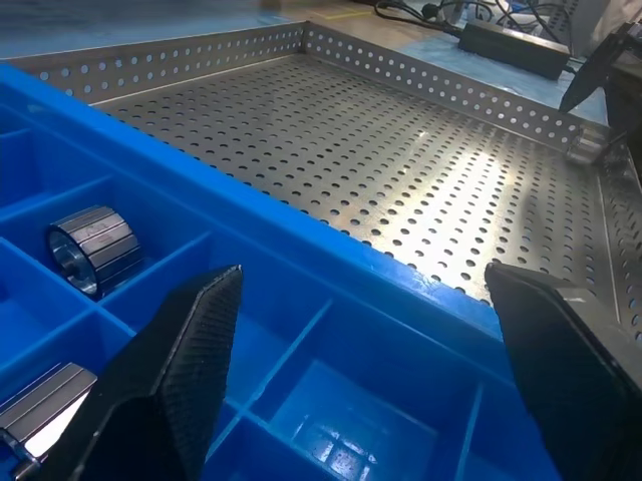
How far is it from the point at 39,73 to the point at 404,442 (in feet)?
1.033

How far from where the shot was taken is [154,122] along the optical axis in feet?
0.984

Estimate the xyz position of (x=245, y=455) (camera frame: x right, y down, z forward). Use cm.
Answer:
(-2.2, 6.3, 11.4)

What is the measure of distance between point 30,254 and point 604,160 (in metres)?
0.504

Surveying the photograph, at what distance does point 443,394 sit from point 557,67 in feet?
2.696

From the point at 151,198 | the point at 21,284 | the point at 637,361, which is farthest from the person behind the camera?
the point at 151,198

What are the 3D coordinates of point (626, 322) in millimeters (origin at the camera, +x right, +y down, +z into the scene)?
(177, 46, 224)

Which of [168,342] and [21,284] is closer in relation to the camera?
[168,342]

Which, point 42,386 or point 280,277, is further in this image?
point 280,277

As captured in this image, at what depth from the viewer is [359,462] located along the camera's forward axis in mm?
136

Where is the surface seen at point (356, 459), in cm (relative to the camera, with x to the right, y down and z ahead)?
(1.2, 7.6, 13.6)

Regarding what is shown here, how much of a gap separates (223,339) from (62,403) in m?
0.049

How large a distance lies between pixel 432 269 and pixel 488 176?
0.163 metres

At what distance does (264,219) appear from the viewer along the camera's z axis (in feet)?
0.473

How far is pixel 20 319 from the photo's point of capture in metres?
0.148

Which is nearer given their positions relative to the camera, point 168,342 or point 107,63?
point 168,342

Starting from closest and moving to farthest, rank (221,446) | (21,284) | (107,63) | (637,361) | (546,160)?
(637,361) → (221,446) → (21,284) → (107,63) → (546,160)

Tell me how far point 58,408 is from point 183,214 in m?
0.084

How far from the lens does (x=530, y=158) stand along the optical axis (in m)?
0.409

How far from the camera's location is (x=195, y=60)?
1.243ft

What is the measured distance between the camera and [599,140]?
0.434 metres

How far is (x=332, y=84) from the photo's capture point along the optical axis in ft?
1.505

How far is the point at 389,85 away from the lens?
503 millimetres
